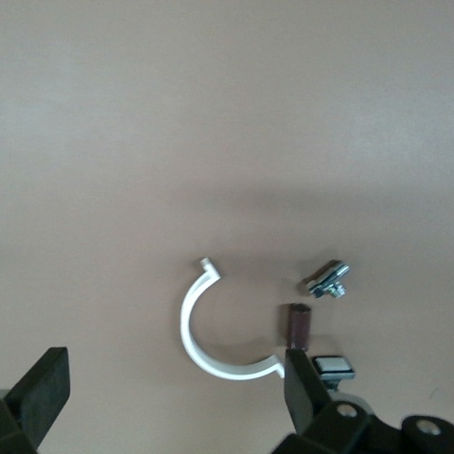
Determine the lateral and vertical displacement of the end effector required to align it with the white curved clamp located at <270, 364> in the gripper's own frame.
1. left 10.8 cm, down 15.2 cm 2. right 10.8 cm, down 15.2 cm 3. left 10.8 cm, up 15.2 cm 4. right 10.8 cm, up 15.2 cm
2. right 10.8 cm, down 15.2 cm
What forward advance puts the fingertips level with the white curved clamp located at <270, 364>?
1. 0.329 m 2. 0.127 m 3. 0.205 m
1. 0.329 m
